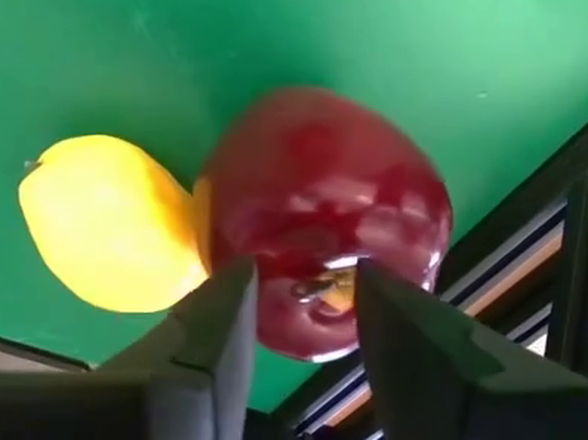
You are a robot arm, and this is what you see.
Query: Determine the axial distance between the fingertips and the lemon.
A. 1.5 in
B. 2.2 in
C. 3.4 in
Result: A.
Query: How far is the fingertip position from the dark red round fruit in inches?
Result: 0.5 in
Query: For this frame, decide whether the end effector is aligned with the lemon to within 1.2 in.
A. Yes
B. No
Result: B.
